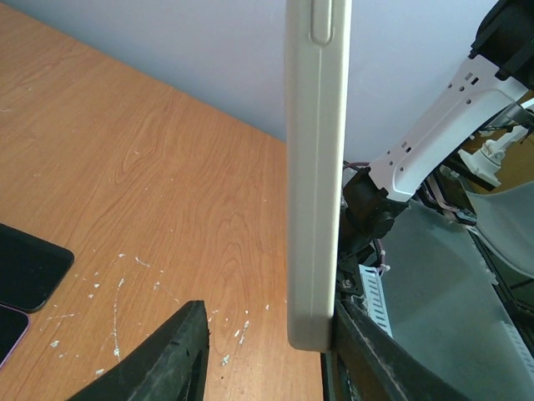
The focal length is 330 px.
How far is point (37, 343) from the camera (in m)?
0.279
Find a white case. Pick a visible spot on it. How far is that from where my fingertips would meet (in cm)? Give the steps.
Where the fingertips would meet: pixel (268, 321), depth ≈ 9.5 cm
White case: pixel (318, 24), depth ≈ 6.6 cm
Forward = object depth - fingertip depth = 6.6 - 9.5 = -2.9 cm
Right of the fingertips ≈ 1.0 cm
Down from the fingertips ≈ -7.1 cm
Straight-line distance = sqrt(forward^2 + right^2 + down^2) = sqrt((-2.9)^2 + 1.0^2 + (-7.1)^2) = 7.7 cm
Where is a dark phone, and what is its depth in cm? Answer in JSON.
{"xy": [34, 265], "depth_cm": 31.4}
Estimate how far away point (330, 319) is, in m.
0.084
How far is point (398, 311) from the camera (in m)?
0.540
